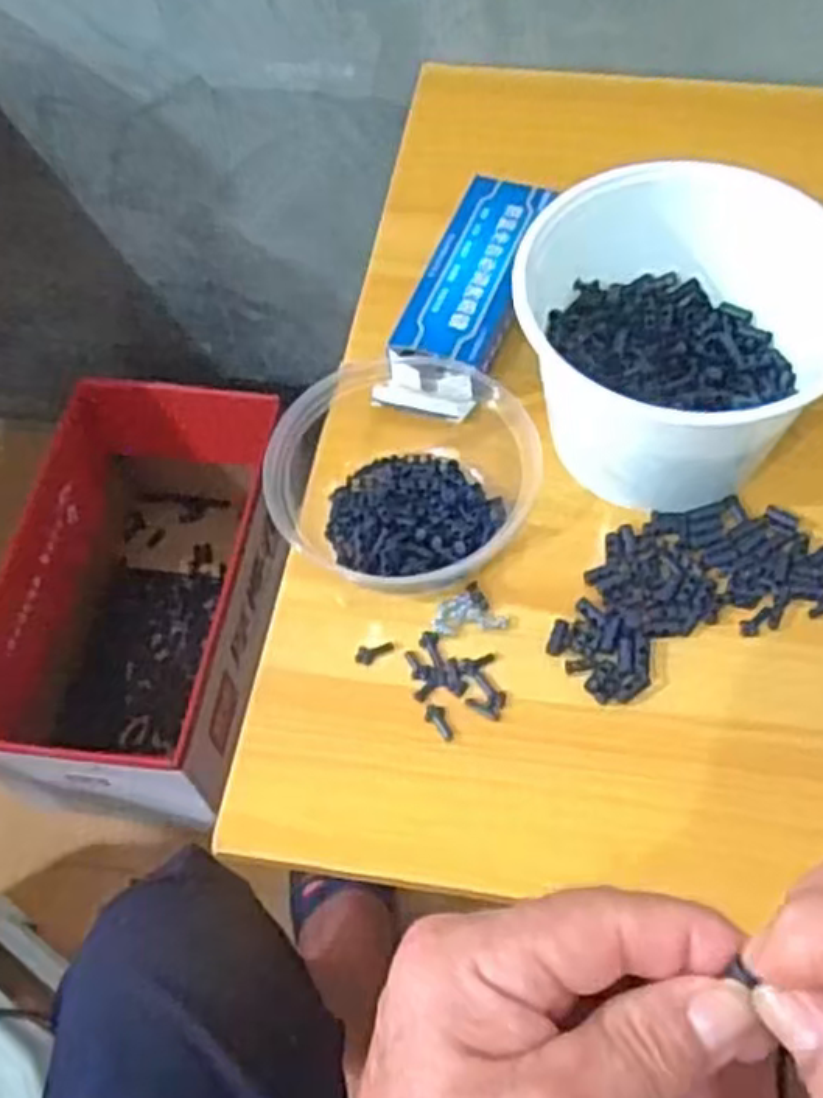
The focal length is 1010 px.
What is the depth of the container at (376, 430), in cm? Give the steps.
Endpoints: (261, 474), (543, 474)
Physical size ≈ 14.8 cm
Size in pixels = 543 - 261 = 282 px
Distance = focal length · physical size / size in pixels = 1010 · 14.8 / 282 = 53.0 cm
